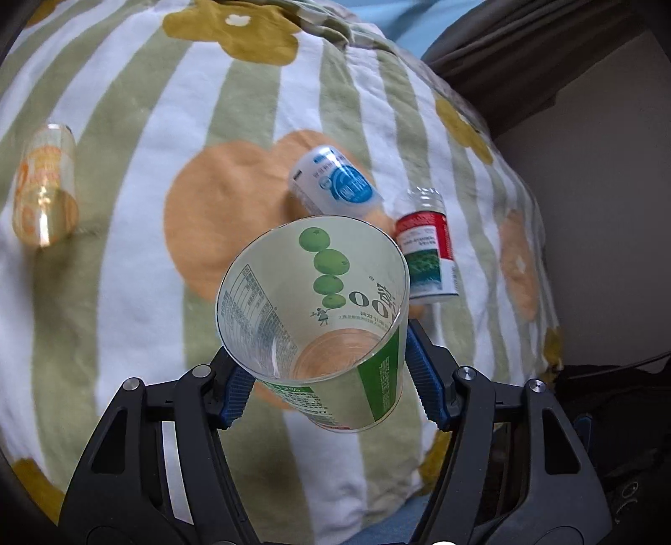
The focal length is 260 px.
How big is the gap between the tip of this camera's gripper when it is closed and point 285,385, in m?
0.060

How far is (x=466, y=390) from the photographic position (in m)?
0.067

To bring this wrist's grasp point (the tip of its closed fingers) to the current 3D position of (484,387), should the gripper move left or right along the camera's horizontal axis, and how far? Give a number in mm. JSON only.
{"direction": "right", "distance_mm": 48}

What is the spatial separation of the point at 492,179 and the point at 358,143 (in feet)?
1.274

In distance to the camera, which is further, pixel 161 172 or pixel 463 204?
pixel 463 204

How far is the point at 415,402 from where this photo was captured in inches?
9.13

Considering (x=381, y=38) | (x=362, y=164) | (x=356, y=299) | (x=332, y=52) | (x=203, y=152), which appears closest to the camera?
(x=356, y=299)

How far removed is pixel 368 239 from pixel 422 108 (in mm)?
472

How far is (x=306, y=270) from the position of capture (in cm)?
12.6

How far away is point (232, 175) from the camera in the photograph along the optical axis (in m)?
0.216

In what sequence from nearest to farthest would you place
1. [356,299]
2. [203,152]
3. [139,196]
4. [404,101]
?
[356,299] → [139,196] → [203,152] → [404,101]

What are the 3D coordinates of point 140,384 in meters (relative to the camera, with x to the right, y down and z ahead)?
(-0.067, 0.043, 0.061)

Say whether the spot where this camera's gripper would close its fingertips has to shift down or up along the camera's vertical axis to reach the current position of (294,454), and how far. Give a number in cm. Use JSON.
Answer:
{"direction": "down", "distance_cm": 12.2}

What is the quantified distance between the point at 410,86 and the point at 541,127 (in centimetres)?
95.0

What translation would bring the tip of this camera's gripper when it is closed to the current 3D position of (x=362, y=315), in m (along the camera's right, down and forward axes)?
(0.014, -0.004, 0.005)

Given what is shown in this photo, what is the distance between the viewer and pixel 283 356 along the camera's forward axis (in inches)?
5.17

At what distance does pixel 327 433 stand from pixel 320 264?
15.7 cm

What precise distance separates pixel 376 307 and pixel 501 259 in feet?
1.598

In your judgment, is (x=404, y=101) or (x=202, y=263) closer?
(x=202, y=263)

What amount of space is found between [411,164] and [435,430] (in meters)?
0.380

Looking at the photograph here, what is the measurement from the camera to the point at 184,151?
193 mm

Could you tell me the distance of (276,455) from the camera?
6.05 inches

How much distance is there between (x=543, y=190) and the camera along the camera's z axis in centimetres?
83.7

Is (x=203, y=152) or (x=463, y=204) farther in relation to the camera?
(x=463, y=204)

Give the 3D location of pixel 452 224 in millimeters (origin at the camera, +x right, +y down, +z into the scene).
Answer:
(194, -56, 400)

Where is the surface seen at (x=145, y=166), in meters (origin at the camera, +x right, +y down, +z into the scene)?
(-0.164, -0.078, 0.168)

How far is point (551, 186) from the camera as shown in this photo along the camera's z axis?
802 millimetres
